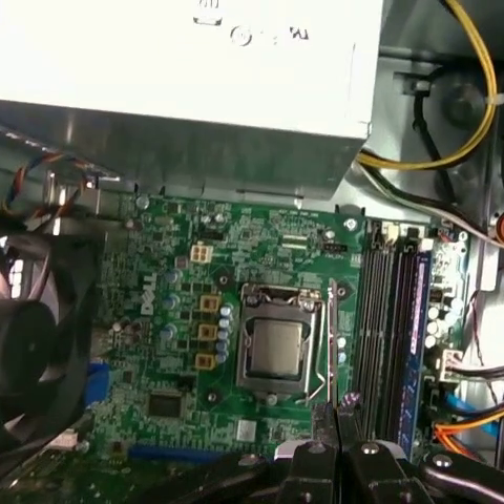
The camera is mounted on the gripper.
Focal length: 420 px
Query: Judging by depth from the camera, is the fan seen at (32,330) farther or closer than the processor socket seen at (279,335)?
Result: closer
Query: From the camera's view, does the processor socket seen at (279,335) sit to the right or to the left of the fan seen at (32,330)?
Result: right
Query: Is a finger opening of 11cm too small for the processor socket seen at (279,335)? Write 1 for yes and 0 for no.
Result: 0
